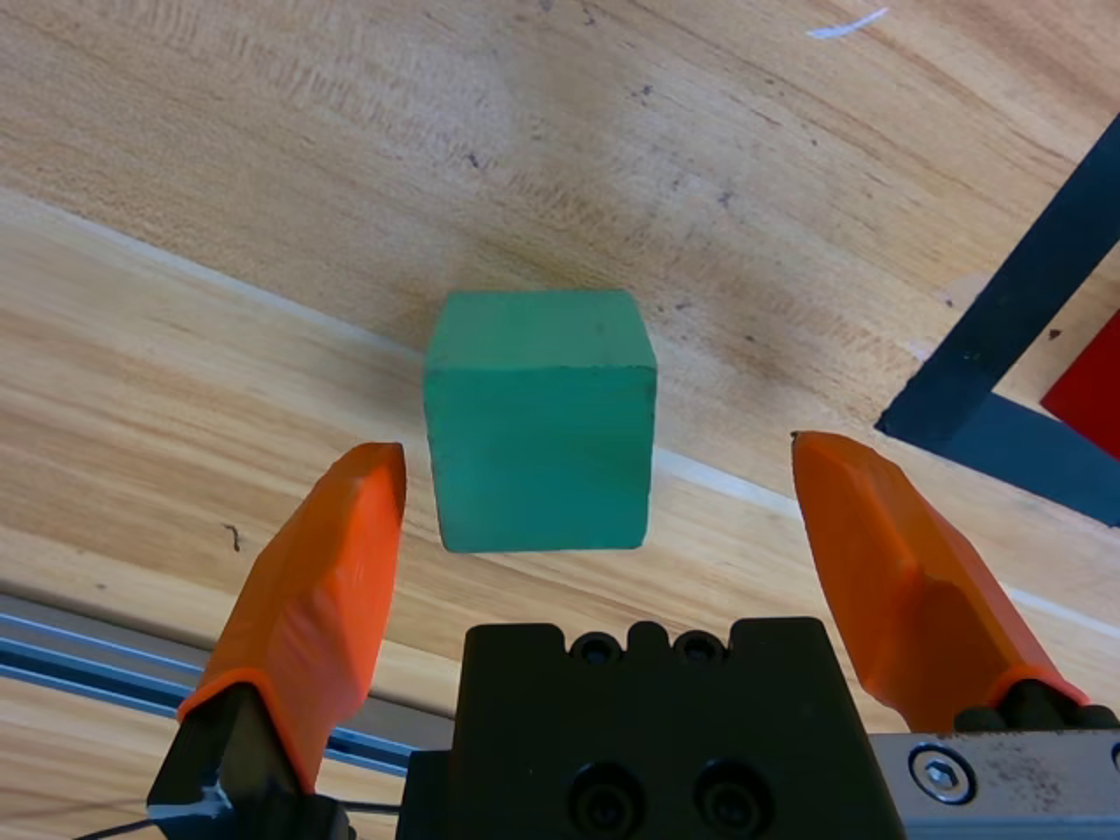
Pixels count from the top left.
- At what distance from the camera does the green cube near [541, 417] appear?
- 12.1cm
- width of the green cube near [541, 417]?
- 4.0cm
